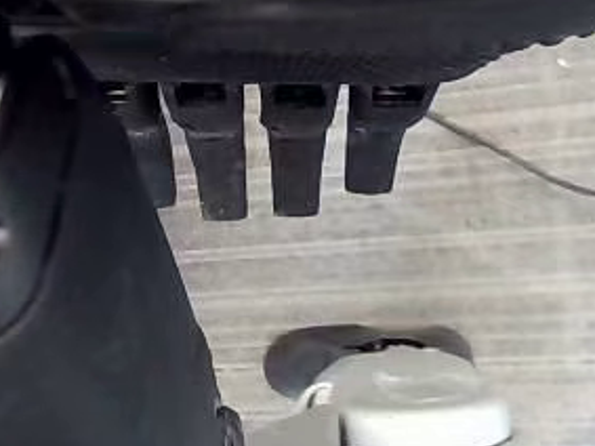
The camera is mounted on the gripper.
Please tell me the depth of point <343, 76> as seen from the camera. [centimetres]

In camera coordinates, point <343, 76> has a depth of 8.9 cm.

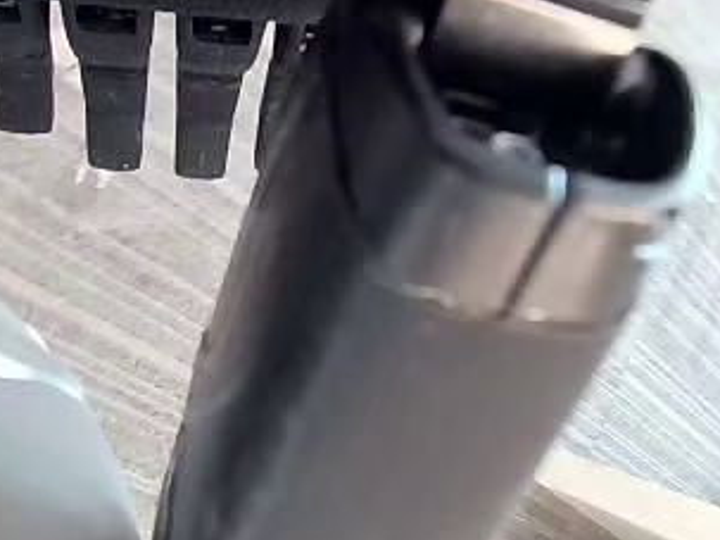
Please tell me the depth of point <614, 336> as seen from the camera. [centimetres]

In camera coordinates, point <614, 336> has a depth of 6.8 cm.

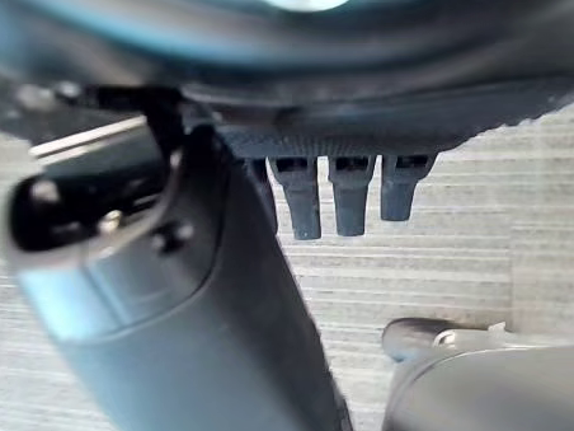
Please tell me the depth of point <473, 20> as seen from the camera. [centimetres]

In camera coordinates, point <473, 20> has a depth of 5.1 cm.

